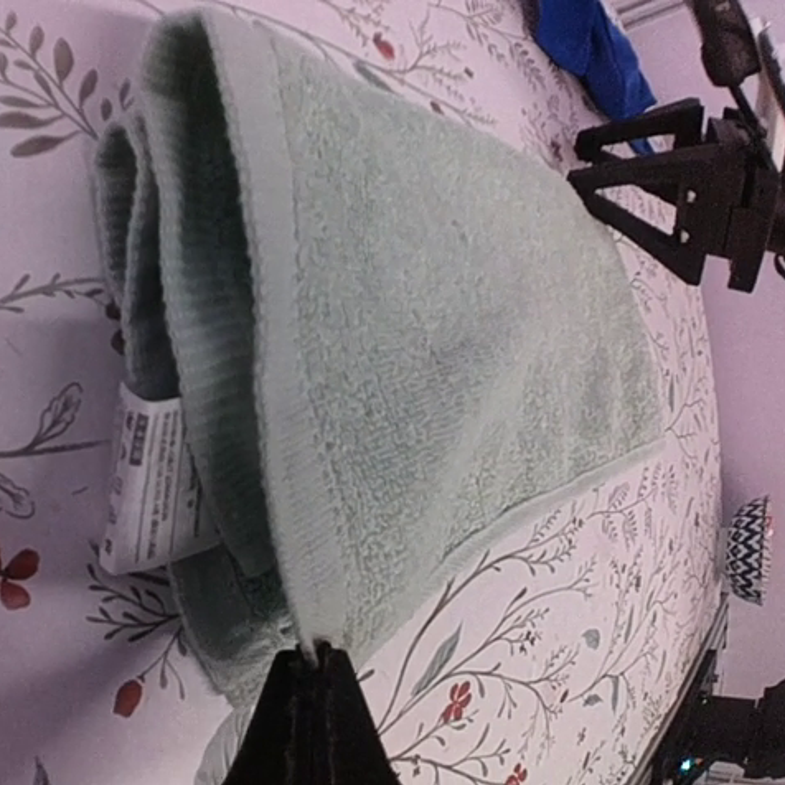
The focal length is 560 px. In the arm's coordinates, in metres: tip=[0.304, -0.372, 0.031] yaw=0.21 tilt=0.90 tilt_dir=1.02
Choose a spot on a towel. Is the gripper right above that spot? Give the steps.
Towel: pixel (386, 305)
Where the gripper would land: (243, 644)
Error right in the image ≈ 0.030 m
Error up in the image ≈ 0.077 m
Image right, in the arm's axes = (cos(yaw), sin(yaw)) = (cos(0.21), sin(0.21)) = (0.978, 0.208)
Image up, in the arm's axes = (-sin(yaw), cos(yaw)) = (-0.208, 0.978)
Move = error right × image right + error up × image up = 0.030 × (0.978, 0.208) + 0.077 × (-0.208, 0.978) = (0.013, 0.082) m
New position = tip + move = (0.304, -0.372) + (0.013, 0.082) = (0.317, -0.290) m
Distance to move = √(0.013² + 0.082²) = 0.083 m
Lined up (within 0.02 m)? 0.083 ≥ 0.02, so no
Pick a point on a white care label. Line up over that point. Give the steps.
White care label: pixel (159, 523)
Where the gripper would land: (243, 644)
Error right in the image ≈ -0.022 m
Error up in the image ≈ 0.028 m
Image right, in the arm's axes = (cos(yaw), sin(yaw)) = (cos(0.21), sin(0.21)) = (0.978, 0.208)
Image up, in the arm's axes = (-sin(yaw), cos(yaw)) = (-0.208, 0.978)
Move = error right × image right + error up × image up = -0.022 × (0.978, 0.208) + 0.028 × (-0.208, 0.978) = (-0.027, 0.023) m
New position = tip + move = (0.304, -0.372) + (-0.027, 0.023) = (0.277, -0.349) m
Distance to move = √((-0.027)² + 0.023²) = 0.035 m
Lined up before the move (within 0.02 m)? 0.035 ≥ 0.02, so no
